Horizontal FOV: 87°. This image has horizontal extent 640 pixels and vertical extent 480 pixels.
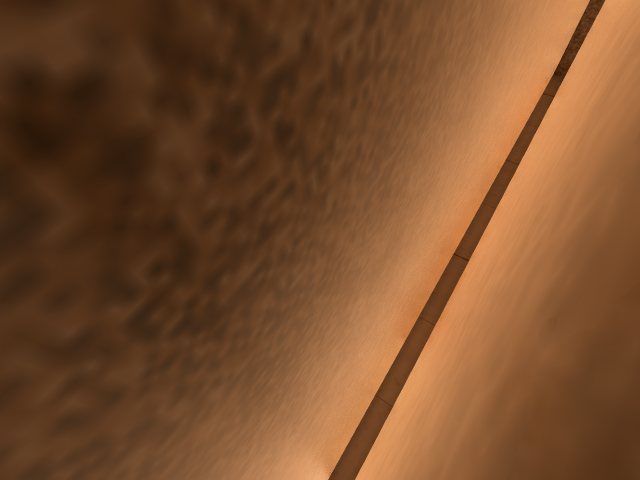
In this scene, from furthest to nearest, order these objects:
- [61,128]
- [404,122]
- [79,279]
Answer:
[404,122] → [79,279] → [61,128]

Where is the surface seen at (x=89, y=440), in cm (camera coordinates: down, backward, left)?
(9.0, -15.4, 10.4)

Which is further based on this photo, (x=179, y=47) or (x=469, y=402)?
(x=179, y=47)

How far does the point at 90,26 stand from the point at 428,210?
0.647 m

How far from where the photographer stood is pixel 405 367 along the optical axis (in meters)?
2.146

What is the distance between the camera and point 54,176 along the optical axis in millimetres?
95

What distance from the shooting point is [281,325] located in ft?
0.943

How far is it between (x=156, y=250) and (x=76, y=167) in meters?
0.047

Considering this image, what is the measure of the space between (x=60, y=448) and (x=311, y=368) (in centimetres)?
32.5

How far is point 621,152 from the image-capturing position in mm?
66

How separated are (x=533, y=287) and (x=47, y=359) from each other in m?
0.153

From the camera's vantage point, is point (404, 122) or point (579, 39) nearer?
point (404, 122)

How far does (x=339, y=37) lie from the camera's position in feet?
0.583

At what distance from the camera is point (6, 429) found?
117 mm

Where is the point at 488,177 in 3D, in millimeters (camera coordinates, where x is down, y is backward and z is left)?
(-365, -1987, -983)

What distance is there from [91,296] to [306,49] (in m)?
0.139

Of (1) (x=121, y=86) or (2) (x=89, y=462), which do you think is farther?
(2) (x=89, y=462)

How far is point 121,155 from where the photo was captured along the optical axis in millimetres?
108

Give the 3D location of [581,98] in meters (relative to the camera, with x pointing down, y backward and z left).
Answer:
(-0.091, -0.218, -0.167)

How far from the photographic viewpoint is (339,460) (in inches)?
74.45

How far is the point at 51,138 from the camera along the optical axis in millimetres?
91

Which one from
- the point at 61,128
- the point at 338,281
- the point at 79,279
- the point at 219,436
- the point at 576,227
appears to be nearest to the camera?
the point at 576,227

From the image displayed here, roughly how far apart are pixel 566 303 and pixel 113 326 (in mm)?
149
